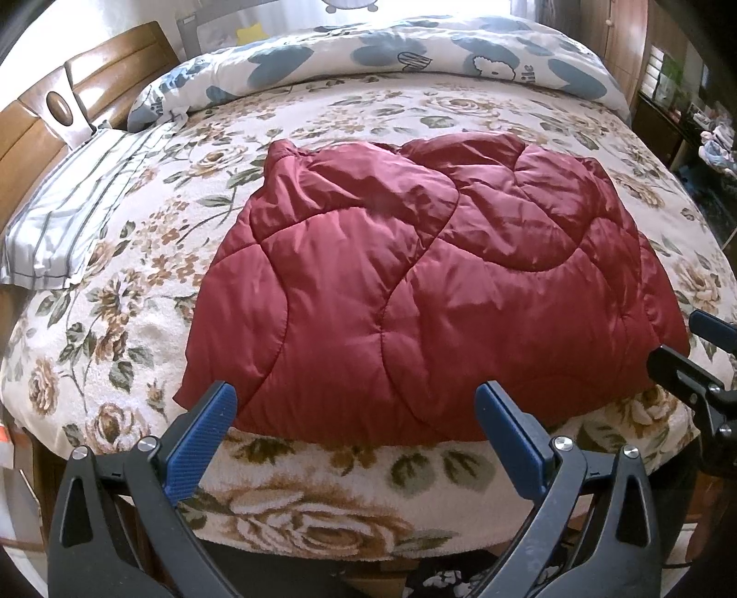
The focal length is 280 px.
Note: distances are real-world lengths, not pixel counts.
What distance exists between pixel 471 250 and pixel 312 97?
2.294 feet

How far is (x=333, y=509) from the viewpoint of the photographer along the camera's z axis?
0.190 meters

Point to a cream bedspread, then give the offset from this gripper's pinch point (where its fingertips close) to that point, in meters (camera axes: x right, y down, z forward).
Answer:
(151, 258), offset (-0.334, -0.107, 0.250)

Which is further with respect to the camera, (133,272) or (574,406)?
(133,272)

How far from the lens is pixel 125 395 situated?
25.2cm

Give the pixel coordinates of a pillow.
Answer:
(78,207)

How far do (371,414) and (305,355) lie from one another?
0.177 ft

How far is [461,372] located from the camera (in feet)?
0.514

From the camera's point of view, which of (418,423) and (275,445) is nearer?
(418,423)

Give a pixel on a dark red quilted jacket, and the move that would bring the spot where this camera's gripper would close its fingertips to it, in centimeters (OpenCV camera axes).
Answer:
[414, 284], offset (4.0, -4.6, 5.5)

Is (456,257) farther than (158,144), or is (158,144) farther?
(158,144)

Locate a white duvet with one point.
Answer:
[414,50]

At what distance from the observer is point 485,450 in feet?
0.643

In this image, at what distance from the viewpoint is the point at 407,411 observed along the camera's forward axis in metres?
0.160

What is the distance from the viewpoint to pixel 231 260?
8.45 inches

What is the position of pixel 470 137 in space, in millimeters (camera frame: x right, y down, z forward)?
(124, -177, 251)

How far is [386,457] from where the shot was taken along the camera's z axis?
20.6cm

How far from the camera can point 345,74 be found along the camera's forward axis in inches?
26.96

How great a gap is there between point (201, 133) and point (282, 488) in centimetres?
83.5

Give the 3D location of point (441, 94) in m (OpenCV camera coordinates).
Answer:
(0.223, -0.529, 0.560)

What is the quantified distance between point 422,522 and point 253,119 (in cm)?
82.7
